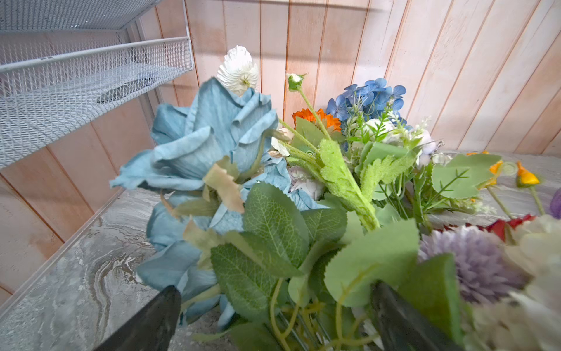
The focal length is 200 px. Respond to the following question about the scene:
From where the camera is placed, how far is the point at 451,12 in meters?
0.345

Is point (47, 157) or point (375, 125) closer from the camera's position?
point (375, 125)

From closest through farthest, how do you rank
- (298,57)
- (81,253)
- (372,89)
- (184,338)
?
(184,338) → (81,253) → (372,89) → (298,57)

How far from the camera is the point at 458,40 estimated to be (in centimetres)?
36.6

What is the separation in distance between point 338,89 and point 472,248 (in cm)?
37.3

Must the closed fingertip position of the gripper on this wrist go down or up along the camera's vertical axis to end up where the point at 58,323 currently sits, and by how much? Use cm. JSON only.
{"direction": "down", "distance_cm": 6.7}

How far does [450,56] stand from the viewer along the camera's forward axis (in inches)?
14.94

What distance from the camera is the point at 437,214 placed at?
0.250 m

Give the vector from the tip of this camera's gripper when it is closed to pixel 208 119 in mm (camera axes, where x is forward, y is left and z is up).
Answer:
(11, 34, 82)

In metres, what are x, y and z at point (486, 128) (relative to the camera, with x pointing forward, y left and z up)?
(0.448, -0.485, 0.112)

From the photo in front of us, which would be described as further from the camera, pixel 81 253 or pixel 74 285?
pixel 81 253

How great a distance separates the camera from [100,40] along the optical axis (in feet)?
0.943

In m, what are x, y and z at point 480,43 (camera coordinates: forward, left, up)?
(0.366, -0.383, 0.240)

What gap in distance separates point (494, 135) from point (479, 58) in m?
0.182

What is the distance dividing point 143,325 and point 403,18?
51.0 cm

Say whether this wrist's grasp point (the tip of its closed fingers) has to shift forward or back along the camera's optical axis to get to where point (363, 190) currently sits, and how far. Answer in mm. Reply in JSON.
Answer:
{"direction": "forward", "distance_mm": 88}

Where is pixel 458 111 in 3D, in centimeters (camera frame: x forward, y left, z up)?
(43.1, -40.3, 14.4)

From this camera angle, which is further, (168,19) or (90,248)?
(168,19)

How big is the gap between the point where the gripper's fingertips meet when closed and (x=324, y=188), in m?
0.119

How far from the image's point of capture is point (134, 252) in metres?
0.228

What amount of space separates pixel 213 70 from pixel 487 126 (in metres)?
0.621

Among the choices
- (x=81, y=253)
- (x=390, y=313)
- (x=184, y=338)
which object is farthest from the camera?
(x=81, y=253)

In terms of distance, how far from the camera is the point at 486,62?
0.382 m

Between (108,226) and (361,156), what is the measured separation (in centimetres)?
31.8

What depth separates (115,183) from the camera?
9.7 centimetres

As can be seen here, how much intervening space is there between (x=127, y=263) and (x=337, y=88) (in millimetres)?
448

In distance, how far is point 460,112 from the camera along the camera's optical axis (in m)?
0.432
